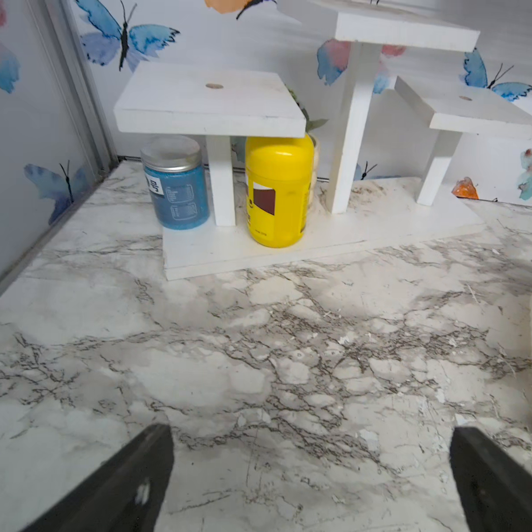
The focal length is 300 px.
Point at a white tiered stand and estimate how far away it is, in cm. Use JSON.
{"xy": [210, 98], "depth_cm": 26.3}
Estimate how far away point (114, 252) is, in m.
0.345
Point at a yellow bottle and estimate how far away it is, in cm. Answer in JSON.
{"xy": [279, 189], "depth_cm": 30.3}
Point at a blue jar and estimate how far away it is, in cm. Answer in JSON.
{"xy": [176, 185], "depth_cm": 32.2}
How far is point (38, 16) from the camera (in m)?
0.377
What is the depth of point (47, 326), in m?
0.272
